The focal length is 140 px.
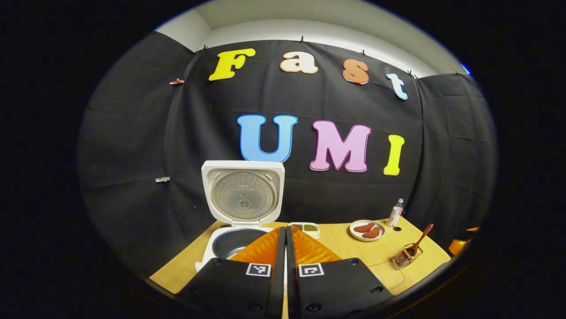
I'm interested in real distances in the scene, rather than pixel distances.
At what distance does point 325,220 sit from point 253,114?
0.82 meters

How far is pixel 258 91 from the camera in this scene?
2.357ft

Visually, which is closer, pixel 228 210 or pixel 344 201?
pixel 228 210

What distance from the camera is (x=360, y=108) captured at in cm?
69.6

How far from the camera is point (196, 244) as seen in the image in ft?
1.38

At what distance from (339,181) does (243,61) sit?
1.07 m

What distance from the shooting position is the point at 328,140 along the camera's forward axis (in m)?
0.73

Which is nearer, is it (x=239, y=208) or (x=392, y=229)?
(x=239, y=208)

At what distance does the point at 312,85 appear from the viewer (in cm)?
70.0

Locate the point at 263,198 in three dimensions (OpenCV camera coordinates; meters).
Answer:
(-0.062, 0.124, 0.416)

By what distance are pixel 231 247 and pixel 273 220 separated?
18.2cm

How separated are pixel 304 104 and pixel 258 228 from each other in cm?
71.3

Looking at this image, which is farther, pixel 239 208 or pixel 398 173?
pixel 398 173

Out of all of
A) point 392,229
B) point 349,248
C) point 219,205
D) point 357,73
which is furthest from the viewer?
point 357,73

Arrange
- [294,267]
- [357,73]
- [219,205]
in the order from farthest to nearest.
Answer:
[357,73]
[219,205]
[294,267]

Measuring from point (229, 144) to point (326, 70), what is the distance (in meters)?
0.79

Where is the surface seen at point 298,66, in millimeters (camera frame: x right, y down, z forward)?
(92, -678, 687)

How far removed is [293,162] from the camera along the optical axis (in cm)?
74.6

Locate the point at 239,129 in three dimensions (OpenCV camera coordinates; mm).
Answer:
(-245, -209, 740)

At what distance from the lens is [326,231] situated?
633mm

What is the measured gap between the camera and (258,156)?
75.1 cm

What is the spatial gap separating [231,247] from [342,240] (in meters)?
0.49

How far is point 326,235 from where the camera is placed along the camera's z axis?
596 millimetres
